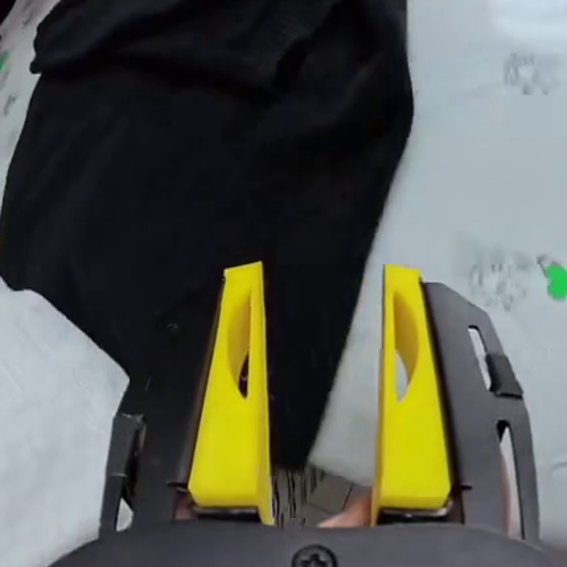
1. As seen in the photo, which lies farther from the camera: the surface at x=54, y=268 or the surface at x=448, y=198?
The surface at x=54, y=268.
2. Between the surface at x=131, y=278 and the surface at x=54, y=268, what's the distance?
13.7 cm.
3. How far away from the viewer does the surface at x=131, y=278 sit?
33.8 cm.
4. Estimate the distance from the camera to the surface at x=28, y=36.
64.7 cm.
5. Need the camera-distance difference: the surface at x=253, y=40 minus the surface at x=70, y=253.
-9.6 cm.
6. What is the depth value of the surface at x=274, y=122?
27.5 cm.
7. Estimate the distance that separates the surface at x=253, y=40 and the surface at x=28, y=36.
79.1 cm.
